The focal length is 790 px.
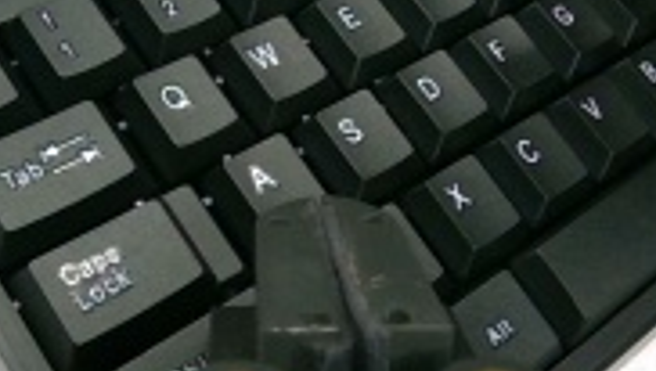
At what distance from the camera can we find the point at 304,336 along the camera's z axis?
7.5cm

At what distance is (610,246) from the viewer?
0.141m

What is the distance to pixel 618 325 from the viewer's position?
0.138 meters

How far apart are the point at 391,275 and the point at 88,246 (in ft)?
0.159

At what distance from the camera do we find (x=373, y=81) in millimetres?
144

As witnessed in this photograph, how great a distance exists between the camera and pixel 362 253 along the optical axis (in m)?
0.087

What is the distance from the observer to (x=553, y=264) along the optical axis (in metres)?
0.135

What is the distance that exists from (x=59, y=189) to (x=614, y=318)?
0.095m

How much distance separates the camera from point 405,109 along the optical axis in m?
0.140

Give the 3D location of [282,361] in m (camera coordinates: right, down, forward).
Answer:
(-0.005, 0.017, 0.075)

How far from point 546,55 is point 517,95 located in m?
0.017

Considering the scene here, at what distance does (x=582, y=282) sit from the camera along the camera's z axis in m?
0.136

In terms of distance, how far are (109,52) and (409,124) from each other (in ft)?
0.174

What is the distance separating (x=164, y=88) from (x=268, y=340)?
0.200ft

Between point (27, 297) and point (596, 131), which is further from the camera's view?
point (596, 131)

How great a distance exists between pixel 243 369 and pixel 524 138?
8.8 centimetres

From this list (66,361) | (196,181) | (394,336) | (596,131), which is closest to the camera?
(394,336)

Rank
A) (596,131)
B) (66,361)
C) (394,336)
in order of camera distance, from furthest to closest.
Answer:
(596,131) → (66,361) → (394,336)

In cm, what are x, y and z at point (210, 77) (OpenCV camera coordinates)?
(-2.0, -1.8, 13.3)

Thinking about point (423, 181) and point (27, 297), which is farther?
point (423, 181)

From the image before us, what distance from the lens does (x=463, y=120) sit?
14.0cm

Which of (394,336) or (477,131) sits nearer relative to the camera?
(394,336)

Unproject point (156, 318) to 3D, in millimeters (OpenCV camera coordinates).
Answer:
(-25, 19, 110)
